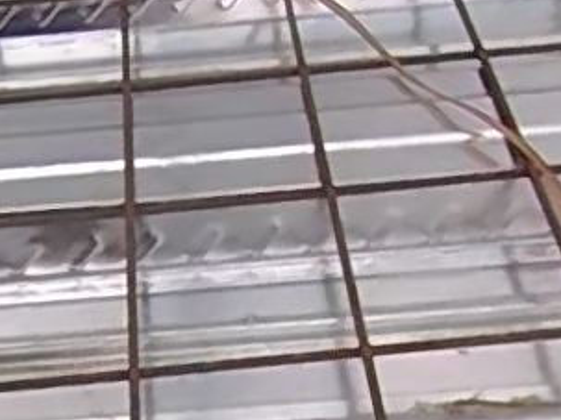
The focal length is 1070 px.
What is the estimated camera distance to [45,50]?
1.129m

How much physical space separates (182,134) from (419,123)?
203 mm

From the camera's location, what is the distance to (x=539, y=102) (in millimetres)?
948

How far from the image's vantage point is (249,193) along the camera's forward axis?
84.4cm

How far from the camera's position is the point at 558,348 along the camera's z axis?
0.782m

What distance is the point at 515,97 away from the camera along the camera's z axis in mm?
948

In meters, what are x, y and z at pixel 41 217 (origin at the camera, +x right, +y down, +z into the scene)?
(-0.196, 0.006, 0.862)

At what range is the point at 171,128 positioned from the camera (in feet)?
3.040

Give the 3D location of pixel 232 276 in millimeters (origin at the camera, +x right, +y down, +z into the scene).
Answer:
(-40, 53, 857)

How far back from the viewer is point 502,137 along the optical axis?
872mm

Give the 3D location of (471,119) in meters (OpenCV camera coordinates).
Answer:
(0.154, -0.075, 0.893)

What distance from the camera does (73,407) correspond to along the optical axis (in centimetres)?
76.4

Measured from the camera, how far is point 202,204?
84.0cm
